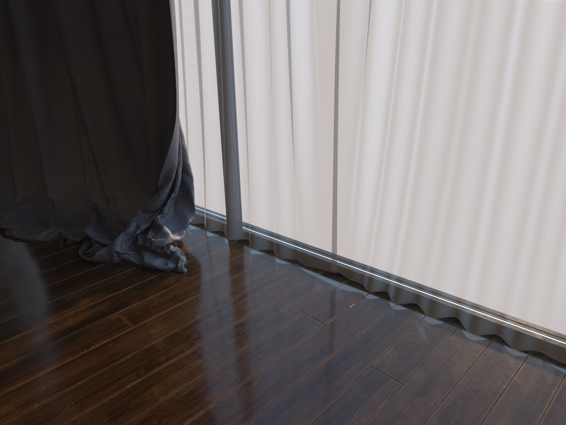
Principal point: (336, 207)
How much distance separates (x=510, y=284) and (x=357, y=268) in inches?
24.6

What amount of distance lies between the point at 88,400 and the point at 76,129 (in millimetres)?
1637

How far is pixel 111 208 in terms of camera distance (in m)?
2.51

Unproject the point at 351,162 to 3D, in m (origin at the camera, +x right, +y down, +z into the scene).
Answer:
(0.06, -0.18, 1.92)

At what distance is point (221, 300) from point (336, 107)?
902 mm

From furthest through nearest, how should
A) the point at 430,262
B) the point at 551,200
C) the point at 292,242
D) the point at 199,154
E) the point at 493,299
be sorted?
1. the point at 199,154
2. the point at 292,242
3. the point at 430,262
4. the point at 493,299
5. the point at 551,200

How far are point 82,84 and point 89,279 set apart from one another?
98 cm

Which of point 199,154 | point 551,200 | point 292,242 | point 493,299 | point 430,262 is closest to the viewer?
point 551,200

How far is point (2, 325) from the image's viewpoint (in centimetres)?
179

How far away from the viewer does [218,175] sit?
238 centimetres

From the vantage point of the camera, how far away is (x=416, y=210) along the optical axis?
1.77 metres

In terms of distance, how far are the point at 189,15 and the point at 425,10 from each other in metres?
1.12

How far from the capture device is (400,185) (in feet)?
6.03

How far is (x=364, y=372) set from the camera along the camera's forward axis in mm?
1620

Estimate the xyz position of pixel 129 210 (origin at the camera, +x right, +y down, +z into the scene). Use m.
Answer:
(-1.08, 0.02, 2.53)

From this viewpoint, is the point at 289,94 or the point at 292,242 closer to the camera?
the point at 289,94

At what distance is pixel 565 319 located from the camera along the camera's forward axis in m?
1.60

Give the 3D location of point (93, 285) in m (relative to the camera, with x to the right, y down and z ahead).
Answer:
(-1.03, 0.33, 2.05)

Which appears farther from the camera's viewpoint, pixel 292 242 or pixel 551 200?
pixel 292 242

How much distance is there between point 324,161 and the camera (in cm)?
197

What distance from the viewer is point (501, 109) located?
5.03 ft

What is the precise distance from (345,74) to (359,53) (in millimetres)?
88

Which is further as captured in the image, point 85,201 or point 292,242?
point 85,201
